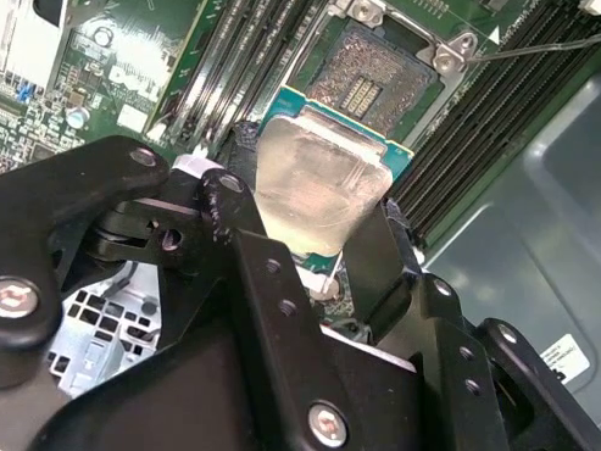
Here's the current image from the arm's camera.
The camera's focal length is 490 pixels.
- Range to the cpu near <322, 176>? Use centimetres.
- About 14cm
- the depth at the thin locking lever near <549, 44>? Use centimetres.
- About 23cm
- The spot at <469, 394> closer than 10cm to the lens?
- Yes
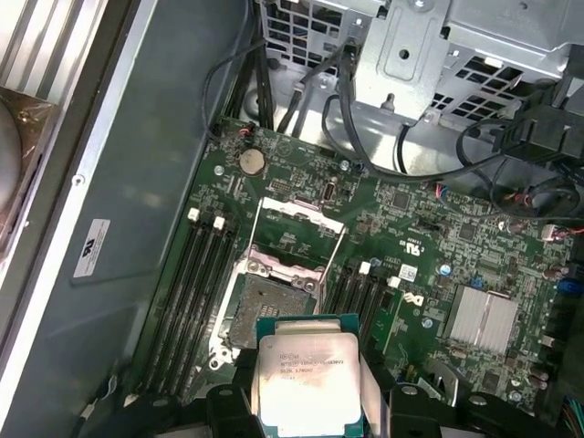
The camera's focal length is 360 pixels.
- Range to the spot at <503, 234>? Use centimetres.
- About 29cm
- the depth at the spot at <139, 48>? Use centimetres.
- About 14cm
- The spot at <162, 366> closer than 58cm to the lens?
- Yes
